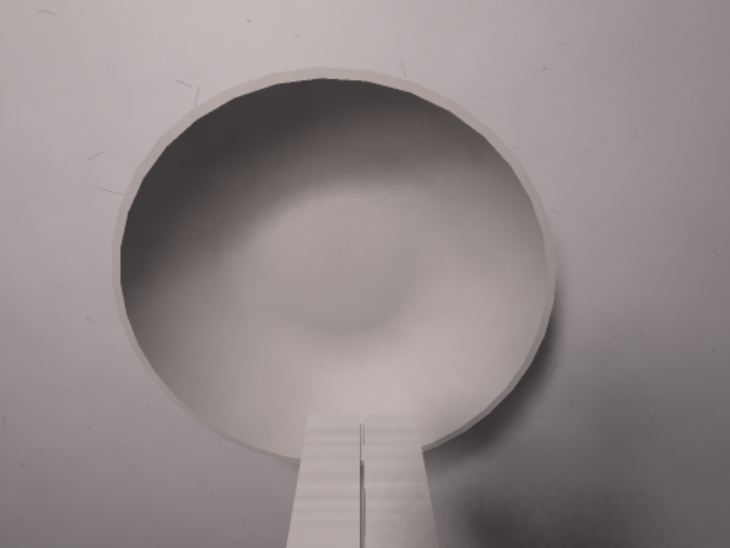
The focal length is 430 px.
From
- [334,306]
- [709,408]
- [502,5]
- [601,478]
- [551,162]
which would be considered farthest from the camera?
[601,478]

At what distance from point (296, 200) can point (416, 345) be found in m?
0.086

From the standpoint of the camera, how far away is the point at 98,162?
0.173 m

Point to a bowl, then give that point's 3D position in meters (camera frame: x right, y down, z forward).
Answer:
(332, 260), at (-0.014, -0.006, 0.187)

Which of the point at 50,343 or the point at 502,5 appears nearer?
the point at 502,5

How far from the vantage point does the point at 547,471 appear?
9.68 inches

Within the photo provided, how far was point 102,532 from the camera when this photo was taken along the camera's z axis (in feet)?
0.864

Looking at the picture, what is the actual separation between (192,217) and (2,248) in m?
0.096

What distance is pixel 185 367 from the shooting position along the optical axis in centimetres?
17.8

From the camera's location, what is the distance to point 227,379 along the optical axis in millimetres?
189

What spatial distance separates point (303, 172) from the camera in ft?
0.558

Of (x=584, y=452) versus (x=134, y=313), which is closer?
(x=134, y=313)

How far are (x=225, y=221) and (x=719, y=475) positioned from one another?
30.6cm

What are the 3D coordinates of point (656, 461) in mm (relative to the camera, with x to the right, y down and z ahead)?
(165, 106, 244)

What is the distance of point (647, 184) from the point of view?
0.587ft

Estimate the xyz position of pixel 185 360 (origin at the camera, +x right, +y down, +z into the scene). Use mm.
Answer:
(-75, 36, 178)

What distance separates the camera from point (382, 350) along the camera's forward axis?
204 mm

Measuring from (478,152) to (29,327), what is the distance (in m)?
0.217
